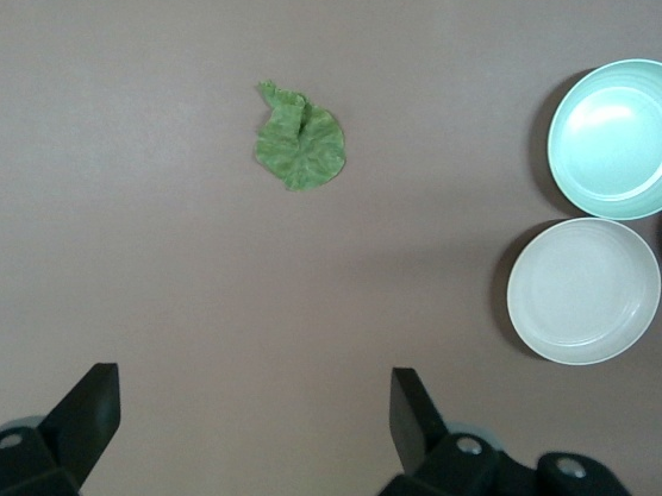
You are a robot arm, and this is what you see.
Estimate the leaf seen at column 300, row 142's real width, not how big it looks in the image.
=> 108 mm.
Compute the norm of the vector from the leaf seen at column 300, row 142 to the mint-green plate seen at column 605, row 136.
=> 389 mm.
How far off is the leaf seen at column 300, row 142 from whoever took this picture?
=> 588 mm.
